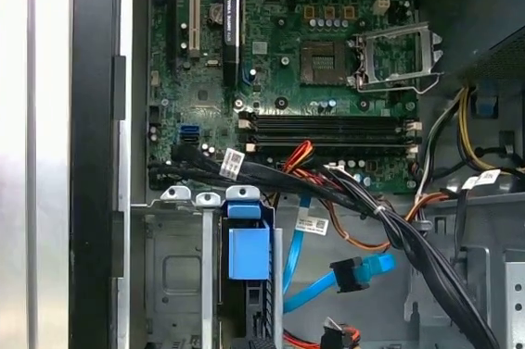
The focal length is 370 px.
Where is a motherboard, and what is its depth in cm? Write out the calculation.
Location: (257, 73)
Endpoints: (149, 87), (415, 90)
Size in pixels = sqrt((415 - 149)^2 + (90 - 87)^2) = 266 px
Actual size ≈ 24.1 cm
Distance = focal length * actual size / size in pixels = 370 * 24.1 / 266 = 33.5 cm
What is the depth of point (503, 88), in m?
0.33
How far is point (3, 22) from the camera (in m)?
0.35
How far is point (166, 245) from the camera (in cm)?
34.1
